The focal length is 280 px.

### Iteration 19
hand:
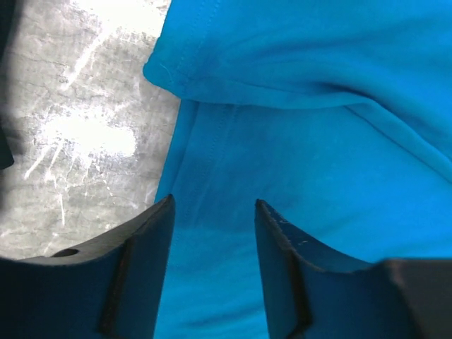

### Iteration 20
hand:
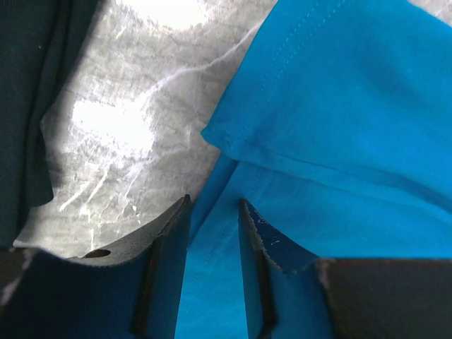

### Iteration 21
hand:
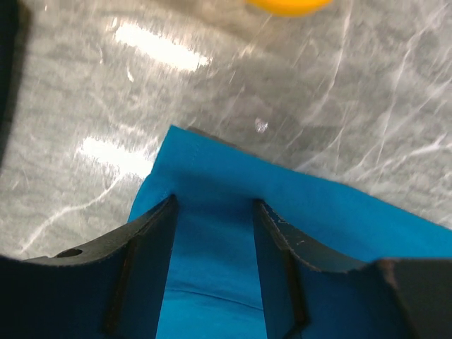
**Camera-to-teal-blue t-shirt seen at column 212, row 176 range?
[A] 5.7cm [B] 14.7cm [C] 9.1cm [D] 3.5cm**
[B]

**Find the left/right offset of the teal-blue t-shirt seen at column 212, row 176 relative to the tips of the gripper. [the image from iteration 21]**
left by 0.1cm

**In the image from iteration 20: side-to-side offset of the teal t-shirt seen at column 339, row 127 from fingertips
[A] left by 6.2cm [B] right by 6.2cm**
[B]

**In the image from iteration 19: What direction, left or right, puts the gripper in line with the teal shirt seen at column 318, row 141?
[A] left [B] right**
[B]

